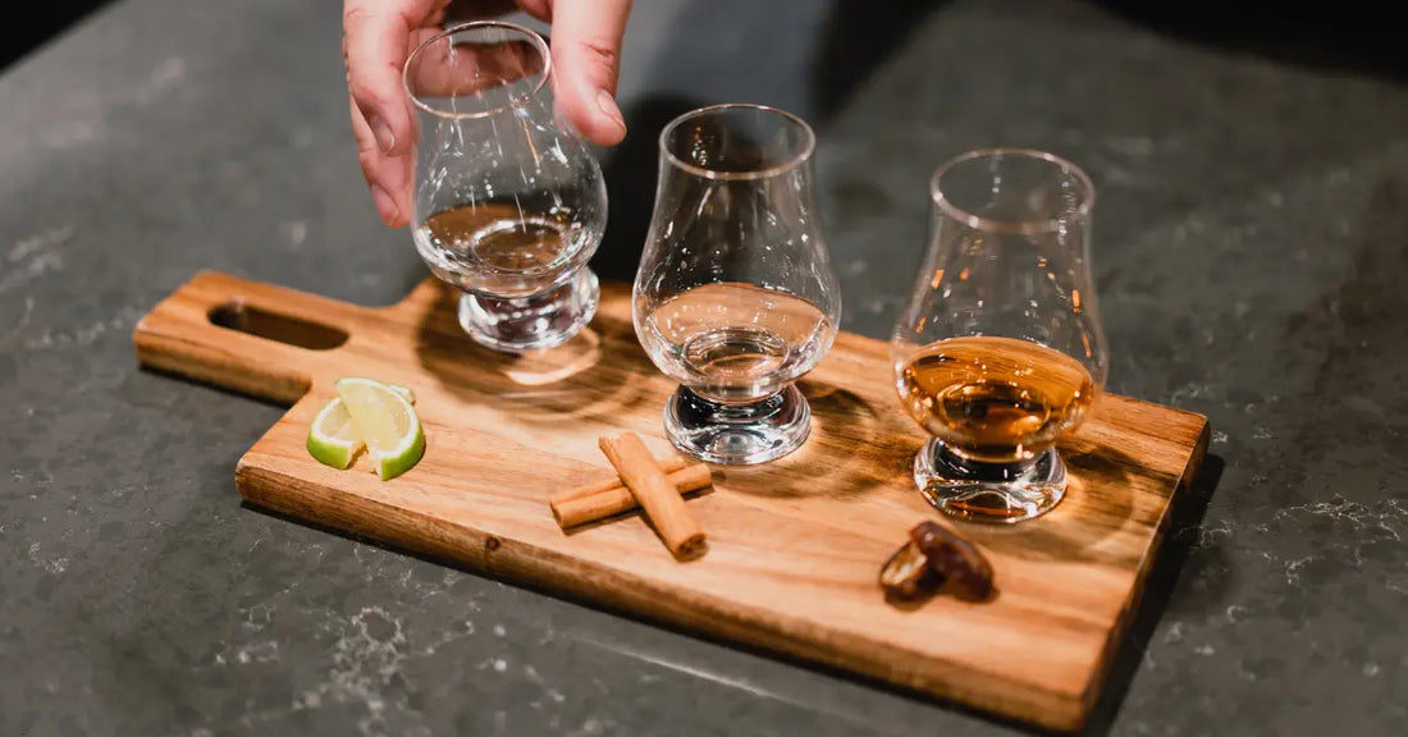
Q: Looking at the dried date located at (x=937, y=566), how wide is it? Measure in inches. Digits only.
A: 0.8
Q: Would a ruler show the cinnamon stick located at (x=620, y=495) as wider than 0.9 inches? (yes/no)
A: No.
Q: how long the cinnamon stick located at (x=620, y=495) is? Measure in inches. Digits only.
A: 2.0
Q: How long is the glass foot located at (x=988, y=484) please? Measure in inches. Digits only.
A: 1.9
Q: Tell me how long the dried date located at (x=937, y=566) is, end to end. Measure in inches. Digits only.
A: 1.3
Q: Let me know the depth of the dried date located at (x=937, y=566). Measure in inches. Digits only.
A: 24.3
